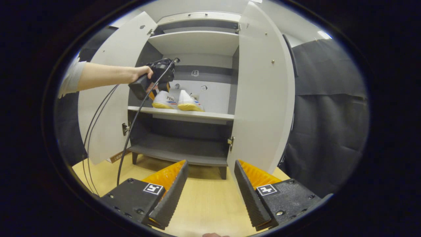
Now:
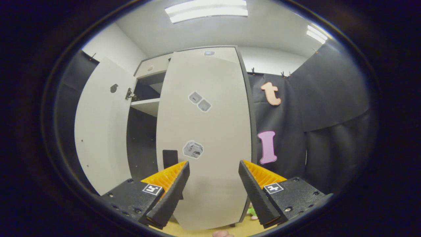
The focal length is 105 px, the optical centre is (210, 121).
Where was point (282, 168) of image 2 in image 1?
hidden
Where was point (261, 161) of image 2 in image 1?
hidden
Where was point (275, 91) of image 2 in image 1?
hidden
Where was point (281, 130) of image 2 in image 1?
hidden
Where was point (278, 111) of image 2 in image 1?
hidden
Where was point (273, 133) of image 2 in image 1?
hidden
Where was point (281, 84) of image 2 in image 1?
hidden
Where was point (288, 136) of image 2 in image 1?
hidden
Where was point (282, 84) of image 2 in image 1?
hidden
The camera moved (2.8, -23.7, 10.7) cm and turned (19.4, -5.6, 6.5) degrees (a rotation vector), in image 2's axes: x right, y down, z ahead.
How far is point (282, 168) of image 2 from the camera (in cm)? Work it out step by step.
In image 1: hidden, so can't triangulate
Estimated depth ≈ 66.3 cm
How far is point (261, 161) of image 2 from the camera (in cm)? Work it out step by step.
In image 1: hidden, so can't triangulate
Estimated depth ≈ 69.1 cm
